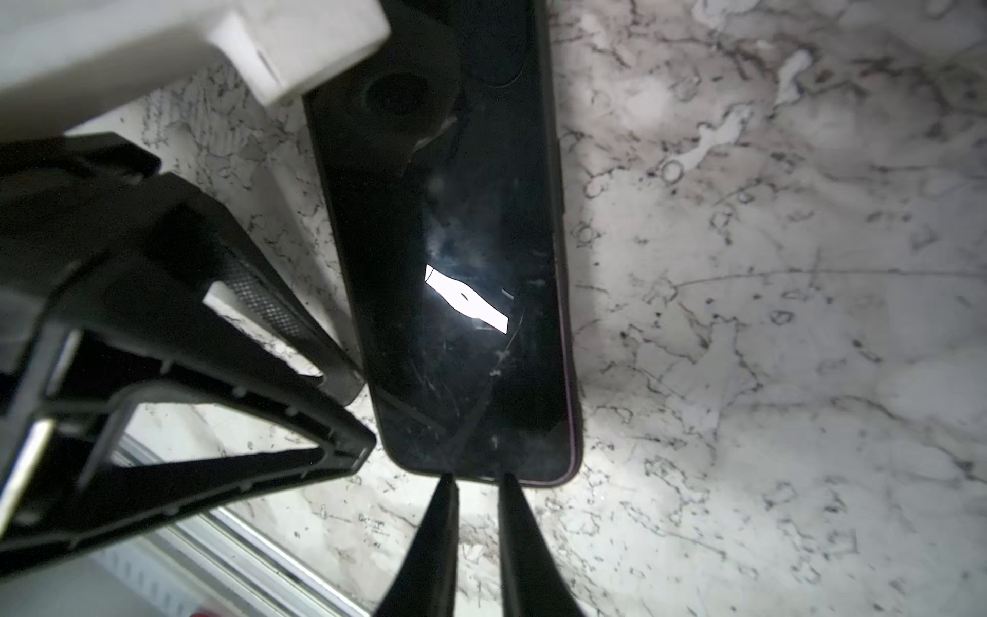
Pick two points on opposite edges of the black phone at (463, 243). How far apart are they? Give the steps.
Physical size ~ 7.3 cm
Edge pixels: (338, 254), (561, 235)
Size in the image = sqrt((561 - 338)**2 + (254 - 235)**2) = 224 px
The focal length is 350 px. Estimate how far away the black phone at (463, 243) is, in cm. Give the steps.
Depth = focal length * physical size / size in the image = 350 * 7.3 / 224 = 11.4 cm
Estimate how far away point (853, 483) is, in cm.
10.1
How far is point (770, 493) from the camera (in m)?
0.11
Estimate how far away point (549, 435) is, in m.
0.12
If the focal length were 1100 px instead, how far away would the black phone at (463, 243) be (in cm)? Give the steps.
Depth = focal length * physical size / size in the image = 1100 * 7.3 / 224 = 35.8 cm
